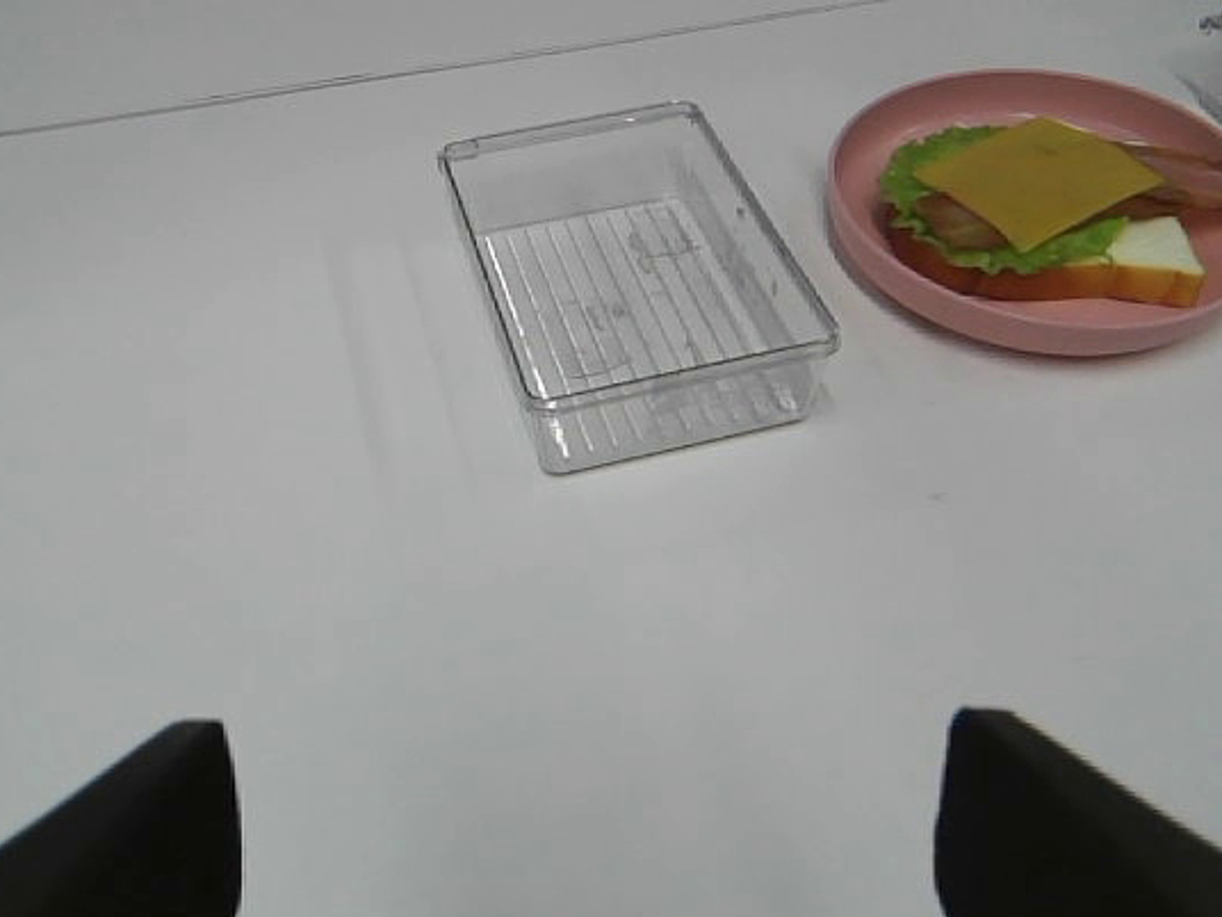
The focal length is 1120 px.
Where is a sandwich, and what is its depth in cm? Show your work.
Pixel: (1031, 211)
Endpoints: (882, 202), (1219, 216)
Apparent span = sqrt((1219 - 882)**2 + (216 - 202)**2) = 337 px
Physical span ~ 15.9 cm
Depth = focal length * physical span / apparent span = 1120 * 15.9 / 337 = 52.8 cm
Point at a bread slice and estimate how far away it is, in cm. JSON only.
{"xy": [1147, 268], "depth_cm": 51.6}
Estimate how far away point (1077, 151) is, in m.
0.552
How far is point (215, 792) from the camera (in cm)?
11.3
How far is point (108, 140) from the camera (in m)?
0.642
